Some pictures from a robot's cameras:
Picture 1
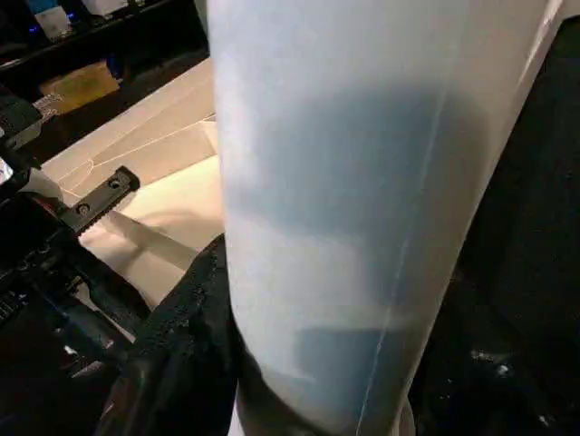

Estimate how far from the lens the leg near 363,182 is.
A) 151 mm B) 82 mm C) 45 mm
C)
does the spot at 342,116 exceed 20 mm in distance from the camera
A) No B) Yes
B)
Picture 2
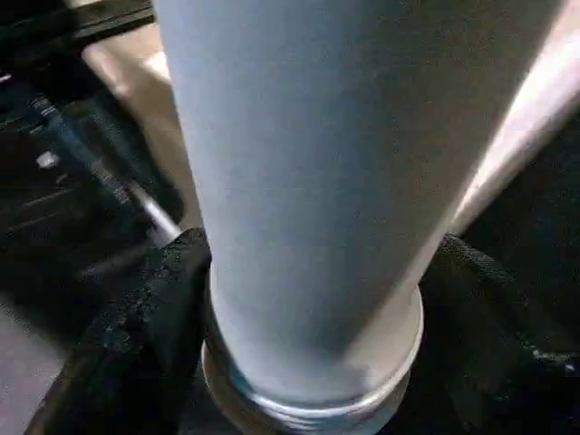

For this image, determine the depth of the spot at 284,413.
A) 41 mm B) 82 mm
B)
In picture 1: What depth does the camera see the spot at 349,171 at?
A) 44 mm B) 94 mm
A)
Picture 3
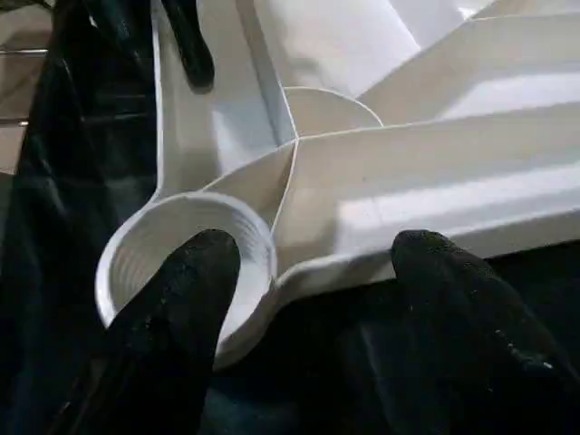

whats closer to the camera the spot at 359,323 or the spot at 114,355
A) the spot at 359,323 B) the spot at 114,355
B)
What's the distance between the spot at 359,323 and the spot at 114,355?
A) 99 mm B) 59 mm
A)
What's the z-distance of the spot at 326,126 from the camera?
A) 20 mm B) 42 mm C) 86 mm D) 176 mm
D)
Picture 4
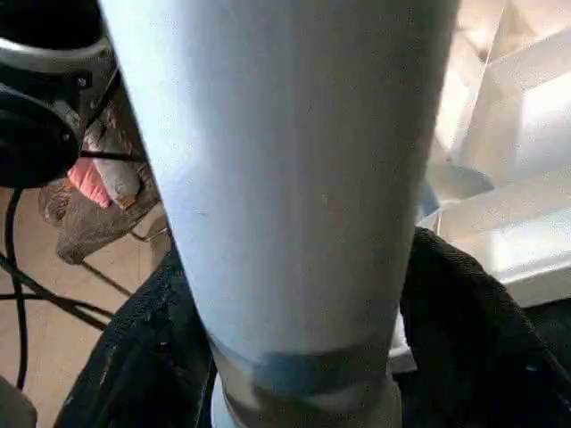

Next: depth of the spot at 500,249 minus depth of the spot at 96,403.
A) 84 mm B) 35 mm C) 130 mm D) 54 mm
C)
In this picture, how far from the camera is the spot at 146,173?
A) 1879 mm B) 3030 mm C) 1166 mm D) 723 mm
D)
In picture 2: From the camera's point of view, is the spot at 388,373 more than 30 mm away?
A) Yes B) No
A)
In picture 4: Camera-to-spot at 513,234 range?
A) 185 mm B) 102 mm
A)
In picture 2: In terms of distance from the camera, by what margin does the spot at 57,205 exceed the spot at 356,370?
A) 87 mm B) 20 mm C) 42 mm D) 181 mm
A)
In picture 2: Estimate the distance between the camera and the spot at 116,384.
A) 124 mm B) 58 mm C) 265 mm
B)
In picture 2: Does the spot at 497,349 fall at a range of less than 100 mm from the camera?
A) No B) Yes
B)
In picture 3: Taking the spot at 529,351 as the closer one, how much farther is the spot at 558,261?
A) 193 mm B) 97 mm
B)
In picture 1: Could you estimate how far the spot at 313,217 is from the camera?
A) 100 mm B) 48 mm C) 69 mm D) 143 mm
B)
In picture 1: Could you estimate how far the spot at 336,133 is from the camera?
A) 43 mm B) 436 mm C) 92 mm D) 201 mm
A)
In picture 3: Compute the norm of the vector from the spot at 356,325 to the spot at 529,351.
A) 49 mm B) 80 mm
B)
